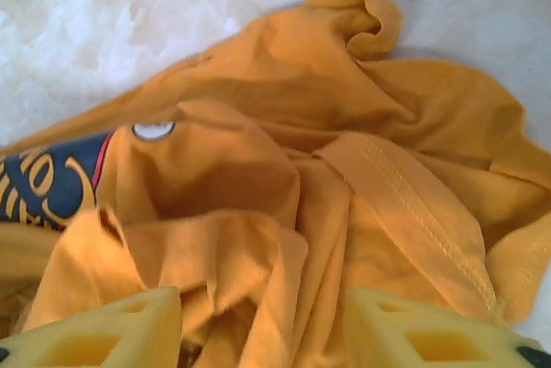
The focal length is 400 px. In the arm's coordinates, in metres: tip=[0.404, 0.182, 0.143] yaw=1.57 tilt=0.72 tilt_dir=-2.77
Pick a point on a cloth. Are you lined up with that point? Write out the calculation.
Cloth: at (293, 166)
Going straight down, the gripper lands at: (320, 277)
Gap right in the picture ≈ -0.011 m
Gap up in the picture ≈ 0.048 m
Picture right, in the arm's axes = (cos(yaw), sin(yaw)) = (cos(1.57), sin(1.57)) = (0.001, 1.000)
Picture up, in the arm's axes = (-sin(yaw), cos(yaw)) = (-1.000, 0.001)
Move = gap right × picture right + gap up × picture up = -0.011 × (0.001, 1.000) + 0.048 × (-1.000, 0.001) = (-0.048, -0.011) m
Target = tip + move = (0.404, 0.182) + (-0.048, -0.011) = (0.356, 0.171) m
Distance to move = √((-0.048)² + (-0.011)²) = 0.049 m
Lined up (within 0.02 m)? 0.049 ≥ 0.02, so no
